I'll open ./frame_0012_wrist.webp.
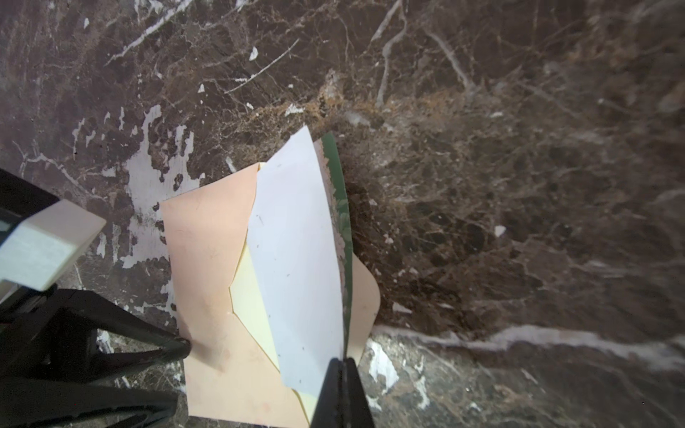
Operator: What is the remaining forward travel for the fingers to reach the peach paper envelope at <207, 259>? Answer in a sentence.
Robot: Depth-wise, along the approach, the peach paper envelope at <207, 259> lies in front of the fingers by 8.6 cm.
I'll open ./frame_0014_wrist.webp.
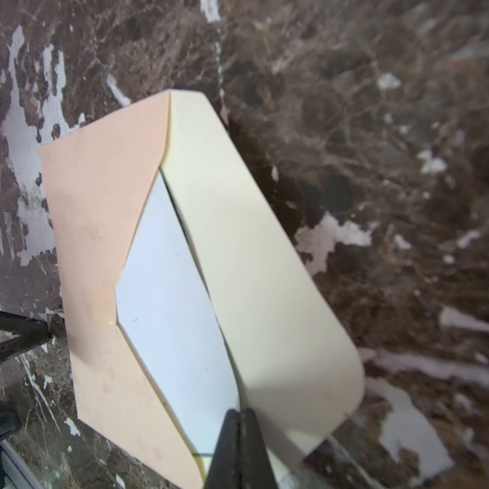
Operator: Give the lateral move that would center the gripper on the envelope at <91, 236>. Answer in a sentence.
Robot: Measured left/right from the fingertips, the envelope at <91, 236> sits 7.3 cm left.
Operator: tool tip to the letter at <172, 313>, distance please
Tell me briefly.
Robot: Distance from the fingertips to the letter at <172, 313>: 4.1 cm.
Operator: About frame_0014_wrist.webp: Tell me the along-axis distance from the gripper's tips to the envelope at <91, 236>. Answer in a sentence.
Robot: The forward distance from the fingertips along the approach axis to the envelope at <91, 236> is 6.5 cm.
